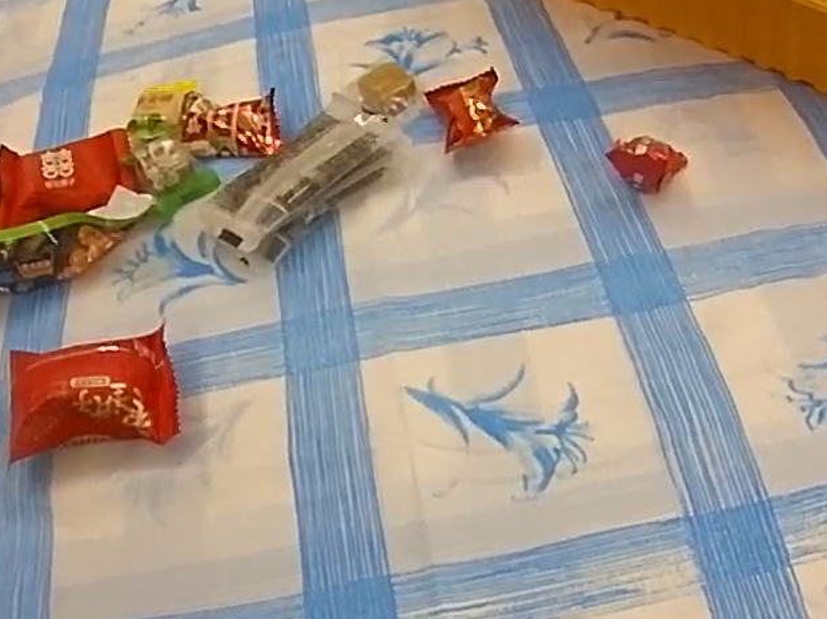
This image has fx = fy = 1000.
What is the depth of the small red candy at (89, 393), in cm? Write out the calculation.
Real size ≈ 3.4 cm
Edges: (84, 345), (95, 440)
Size in pixels = √((95 - 84)² + (440 - 345)²) = 96 px
Distance from the camera = focal length · real size / size in pixels = 1000 · 3.4 / 96 = 35.4 cm
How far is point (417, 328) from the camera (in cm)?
36.3
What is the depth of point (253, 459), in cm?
34.0
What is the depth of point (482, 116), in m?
0.403
